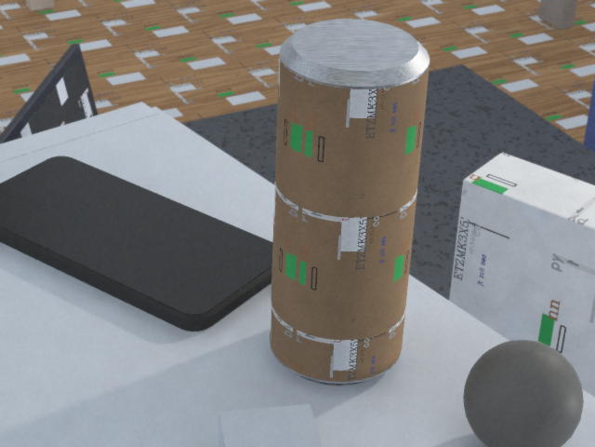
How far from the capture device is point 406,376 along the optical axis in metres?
0.53

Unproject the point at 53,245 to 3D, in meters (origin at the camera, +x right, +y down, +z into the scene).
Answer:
(-0.107, 0.010, 0.585)

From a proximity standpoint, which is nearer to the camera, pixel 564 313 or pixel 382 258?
pixel 382 258

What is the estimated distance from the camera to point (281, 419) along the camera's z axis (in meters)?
0.46

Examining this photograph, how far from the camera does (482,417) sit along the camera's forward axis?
472 mm

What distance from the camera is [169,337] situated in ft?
1.79

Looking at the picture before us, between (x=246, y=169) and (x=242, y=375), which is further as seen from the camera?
(x=246, y=169)

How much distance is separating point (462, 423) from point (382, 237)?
0.08 m

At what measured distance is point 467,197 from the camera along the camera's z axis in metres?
0.92

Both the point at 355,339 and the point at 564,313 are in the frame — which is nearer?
the point at 355,339

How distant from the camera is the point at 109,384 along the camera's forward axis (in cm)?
51.7

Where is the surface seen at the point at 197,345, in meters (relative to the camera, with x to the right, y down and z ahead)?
(-0.040, 0.049, 0.540)

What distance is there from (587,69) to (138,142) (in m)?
2.83

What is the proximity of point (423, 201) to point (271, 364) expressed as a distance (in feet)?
3.13

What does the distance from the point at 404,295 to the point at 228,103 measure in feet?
8.68

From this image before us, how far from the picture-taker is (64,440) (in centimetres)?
48.8

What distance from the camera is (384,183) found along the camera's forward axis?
47.4 cm
